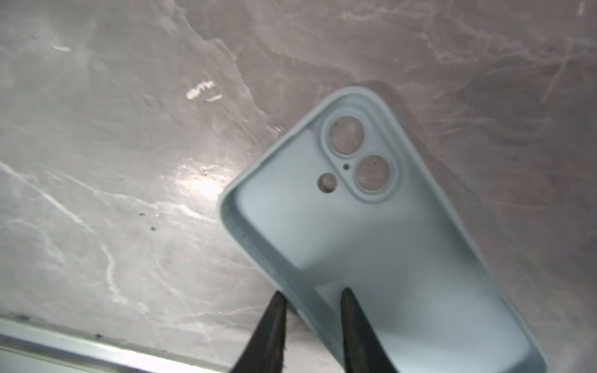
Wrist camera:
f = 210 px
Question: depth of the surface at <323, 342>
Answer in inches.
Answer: 2.6 inches.

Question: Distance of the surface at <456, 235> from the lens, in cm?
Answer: 8.7 centimetres.

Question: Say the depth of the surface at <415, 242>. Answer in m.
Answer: 0.088 metres.

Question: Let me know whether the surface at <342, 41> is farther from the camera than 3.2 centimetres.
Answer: Yes.

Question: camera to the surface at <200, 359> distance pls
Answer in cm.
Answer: 10.7 centimetres.

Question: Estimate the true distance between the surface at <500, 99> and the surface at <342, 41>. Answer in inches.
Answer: 2.3 inches.

